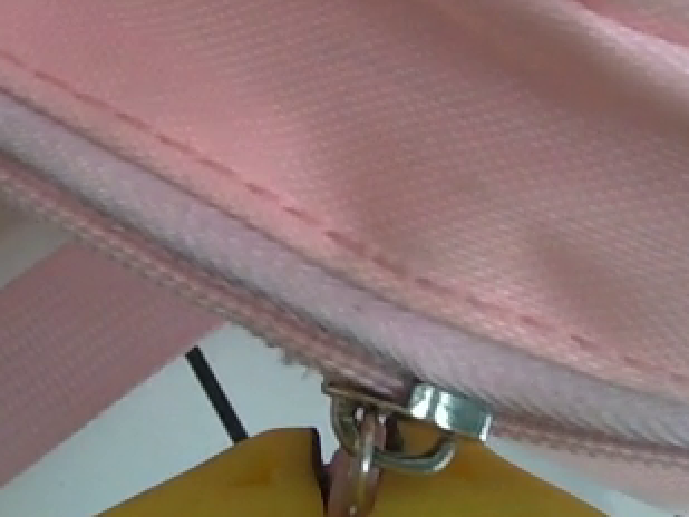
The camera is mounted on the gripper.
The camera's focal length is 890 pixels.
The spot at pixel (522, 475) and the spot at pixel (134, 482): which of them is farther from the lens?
spot at pixel (134, 482)
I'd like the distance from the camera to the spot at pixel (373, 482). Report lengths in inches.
3.1
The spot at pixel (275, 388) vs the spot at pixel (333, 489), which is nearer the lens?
spot at pixel (333, 489)
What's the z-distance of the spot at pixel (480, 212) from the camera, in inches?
2.7
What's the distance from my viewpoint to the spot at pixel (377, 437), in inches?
3.1
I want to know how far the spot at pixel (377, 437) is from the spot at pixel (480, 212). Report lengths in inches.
0.9
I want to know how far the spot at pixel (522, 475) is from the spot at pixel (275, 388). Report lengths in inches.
4.7
